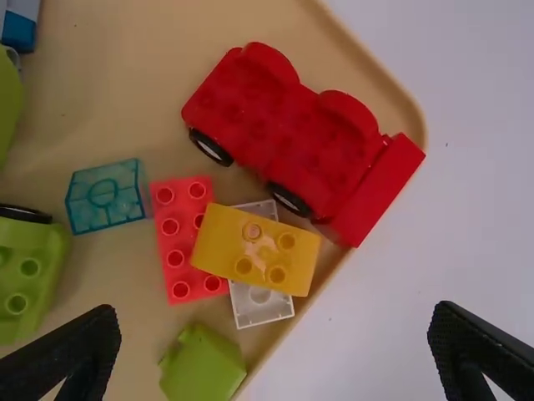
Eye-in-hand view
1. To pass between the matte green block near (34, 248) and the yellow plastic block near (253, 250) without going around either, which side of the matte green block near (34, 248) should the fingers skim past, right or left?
Right
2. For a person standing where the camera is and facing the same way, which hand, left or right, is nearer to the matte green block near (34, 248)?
Left
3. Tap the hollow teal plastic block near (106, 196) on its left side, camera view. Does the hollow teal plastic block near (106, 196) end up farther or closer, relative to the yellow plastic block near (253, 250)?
Closer
